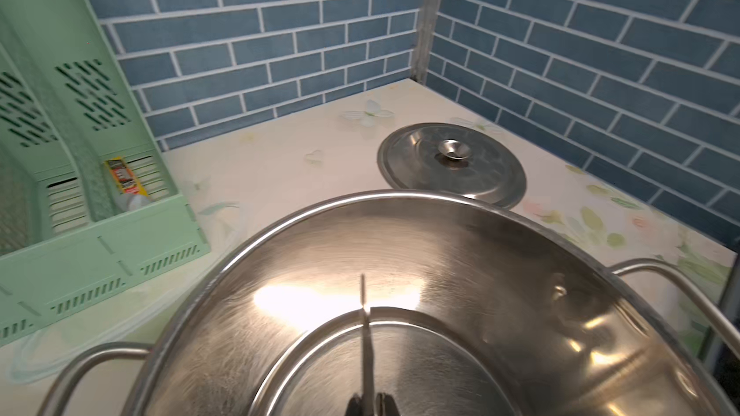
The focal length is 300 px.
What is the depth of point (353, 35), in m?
0.63
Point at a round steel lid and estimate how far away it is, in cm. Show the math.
Pixel: (435, 156)
Edges: (379, 148), (524, 174)
Size in pixels = √((524 - 379)² + (174 - 148)²) = 147 px
Real size ≈ 25.9 cm
Depth = focal length · real size / size in pixels = 300 · 25.9 / 147 = 52.9 cm
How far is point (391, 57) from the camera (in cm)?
72.3
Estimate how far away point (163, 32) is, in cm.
43.7
